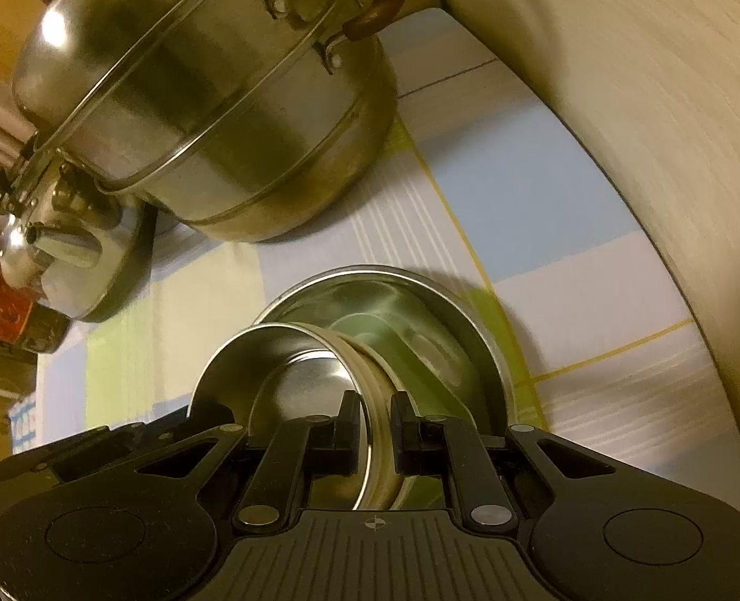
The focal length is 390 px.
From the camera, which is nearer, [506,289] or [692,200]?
[692,200]

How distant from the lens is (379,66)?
291mm

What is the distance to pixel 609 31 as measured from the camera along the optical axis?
0.150 m

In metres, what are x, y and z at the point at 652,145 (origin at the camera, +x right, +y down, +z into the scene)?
(0.164, -0.091, 0.175)

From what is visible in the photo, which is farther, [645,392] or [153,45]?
[645,392]

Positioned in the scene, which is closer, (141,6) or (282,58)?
(141,6)

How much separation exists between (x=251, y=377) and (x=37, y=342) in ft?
1.920

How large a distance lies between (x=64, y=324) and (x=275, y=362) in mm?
572

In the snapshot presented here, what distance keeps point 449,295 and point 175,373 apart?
0.961 ft

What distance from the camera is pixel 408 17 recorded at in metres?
0.408

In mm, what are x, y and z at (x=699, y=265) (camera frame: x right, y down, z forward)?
(196, -22, 175)

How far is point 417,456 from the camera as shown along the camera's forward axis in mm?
93

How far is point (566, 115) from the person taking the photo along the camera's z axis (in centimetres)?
27.3

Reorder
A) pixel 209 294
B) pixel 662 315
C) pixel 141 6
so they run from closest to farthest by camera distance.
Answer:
1. pixel 141 6
2. pixel 662 315
3. pixel 209 294

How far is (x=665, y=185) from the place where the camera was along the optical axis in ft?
0.593

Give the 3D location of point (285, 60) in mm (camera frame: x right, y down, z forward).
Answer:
(-53, -150, 211)

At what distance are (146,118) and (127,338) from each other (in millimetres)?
321

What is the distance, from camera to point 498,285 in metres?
0.261

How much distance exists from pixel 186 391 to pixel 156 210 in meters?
0.270

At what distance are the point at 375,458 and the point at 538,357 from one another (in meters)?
0.155

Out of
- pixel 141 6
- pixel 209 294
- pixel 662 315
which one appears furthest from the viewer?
pixel 209 294

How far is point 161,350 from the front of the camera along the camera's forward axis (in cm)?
39.0

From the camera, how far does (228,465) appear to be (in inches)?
2.97
